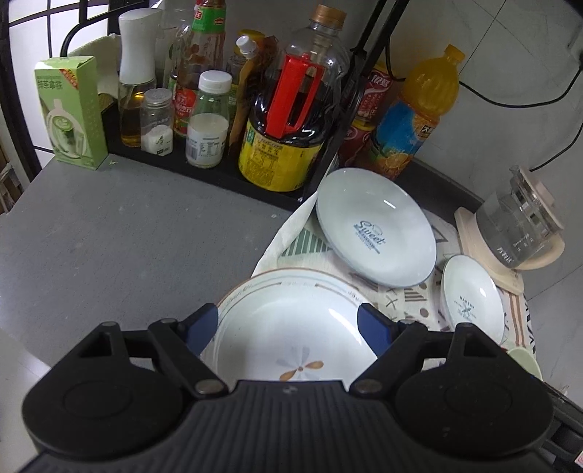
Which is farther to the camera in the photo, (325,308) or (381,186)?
(381,186)

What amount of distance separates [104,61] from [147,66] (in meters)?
0.085

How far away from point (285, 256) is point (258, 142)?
5.29 inches

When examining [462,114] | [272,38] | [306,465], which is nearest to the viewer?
[306,465]

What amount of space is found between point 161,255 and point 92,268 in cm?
8.4

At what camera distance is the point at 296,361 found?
0.815 ft

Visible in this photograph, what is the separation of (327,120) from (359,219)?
0.530ft

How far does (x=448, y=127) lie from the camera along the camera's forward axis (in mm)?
405

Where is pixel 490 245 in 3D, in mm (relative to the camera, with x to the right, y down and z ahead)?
(359, 5, 386)

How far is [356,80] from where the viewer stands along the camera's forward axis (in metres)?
0.236

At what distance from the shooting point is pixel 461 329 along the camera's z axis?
0.082 metres

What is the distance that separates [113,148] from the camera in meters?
0.317

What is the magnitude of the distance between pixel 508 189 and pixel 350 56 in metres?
0.345

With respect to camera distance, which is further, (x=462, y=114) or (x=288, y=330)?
(x=462, y=114)

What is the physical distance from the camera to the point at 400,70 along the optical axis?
0.332 metres

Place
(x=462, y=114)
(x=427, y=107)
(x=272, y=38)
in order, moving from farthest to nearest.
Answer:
(x=462, y=114)
(x=427, y=107)
(x=272, y=38)

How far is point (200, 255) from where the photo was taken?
290 millimetres

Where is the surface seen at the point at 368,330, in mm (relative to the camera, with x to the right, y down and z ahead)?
(39, 44, 125)

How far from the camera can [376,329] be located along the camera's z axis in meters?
0.116

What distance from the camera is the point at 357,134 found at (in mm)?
390

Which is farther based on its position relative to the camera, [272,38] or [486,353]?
[272,38]

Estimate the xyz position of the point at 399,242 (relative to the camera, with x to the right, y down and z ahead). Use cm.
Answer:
(16.8, 0.1, 38.7)

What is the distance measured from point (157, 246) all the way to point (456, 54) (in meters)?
0.459
